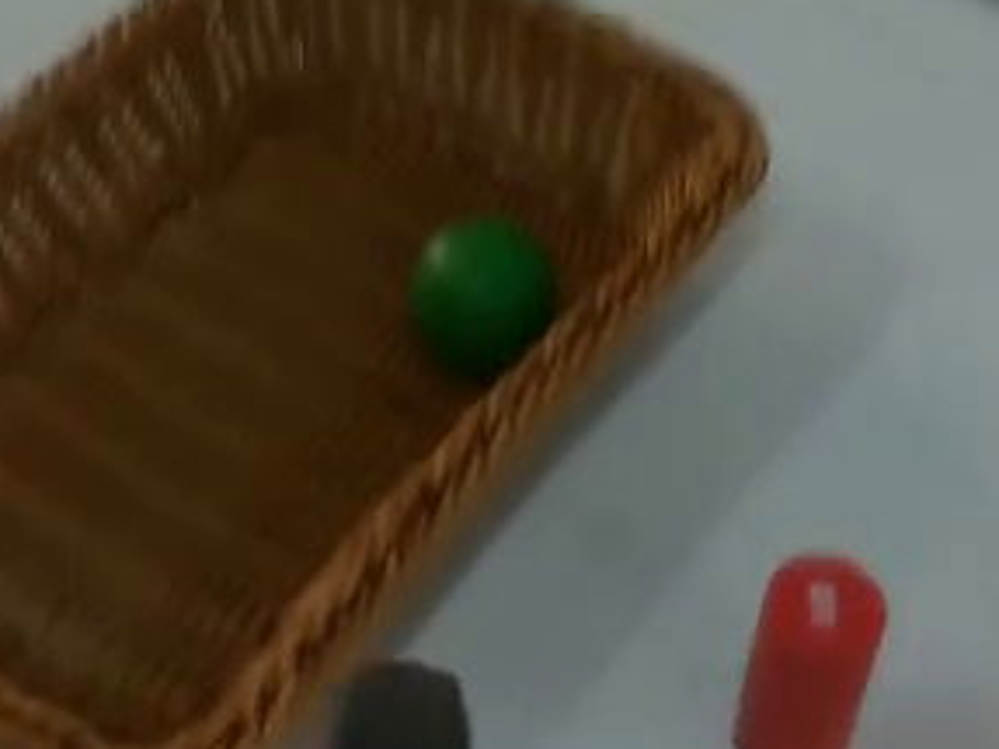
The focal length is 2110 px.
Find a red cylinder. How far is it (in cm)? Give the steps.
Position in the image: (823, 614)
Edges: (754, 655), (865, 686)
Span in the image = sqrt((865 - 754)**2 + (686 - 655)**2) = 115 px
Real span ~ 2.7 cm
Distance from the camera = focal length * real span / span in the image = 2110 * 2.7 / 115 = 49.5 cm
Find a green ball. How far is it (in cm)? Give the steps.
Position in the image: (485, 287)
Edges: (427, 346), (533, 240)
Span in the image = sqrt((533 - 427)**2 + (346 - 240)**2) = 150 px
Real span ~ 4.3 cm
Distance from the camera = focal length * real span / span in the image = 2110 * 4.3 / 150 = 60.5 cm
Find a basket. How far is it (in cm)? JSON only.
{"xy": [95, 440], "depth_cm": 61.5}
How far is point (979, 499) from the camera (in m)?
0.609
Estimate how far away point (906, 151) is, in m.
0.709
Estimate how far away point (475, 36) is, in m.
0.677
